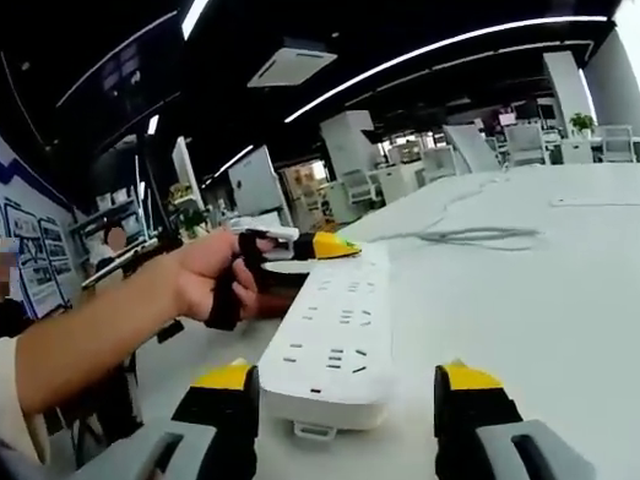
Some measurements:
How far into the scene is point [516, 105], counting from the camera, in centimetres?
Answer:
The distance between the lens and point [516, 105] is 408.0 centimetres.
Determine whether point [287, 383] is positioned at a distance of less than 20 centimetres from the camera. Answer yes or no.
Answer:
yes
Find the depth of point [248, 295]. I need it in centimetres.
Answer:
Along the camera's viewing axis, point [248, 295] is 25.7 centimetres out.
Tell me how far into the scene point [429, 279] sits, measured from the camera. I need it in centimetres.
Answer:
Point [429, 279] appears at a camera distance of 25.6 centimetres.
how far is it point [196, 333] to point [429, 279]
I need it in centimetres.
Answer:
A straight line from point [196, 333] to point [429, 279] would be 30.6 centimetres long.
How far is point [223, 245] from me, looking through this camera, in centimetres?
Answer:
Looking through the camera, point [223, 245] is about 25.9 centimetres away.
